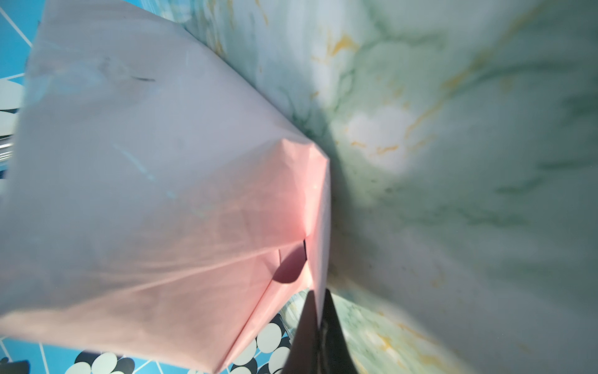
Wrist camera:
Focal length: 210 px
Tell me how far into the scene the spot at (240,321) sits, measured from the camera. I need it in inches. 4.2 inches
Could you estimate how far the spot at (148,48) is from the camera, in inches? 3.9 inches
In this picture, how far from the camera is the spot at (190,352), in inches? 3.6 inches
Could you estimate how far the spot at (261,343) is from the camera, in inches? 25.5 inches
Depth to the spot at (349,241), please. I need it in inches. 3.5 inches
The spot at (97,88) is how far from the camera, in inches? 2.9 inches
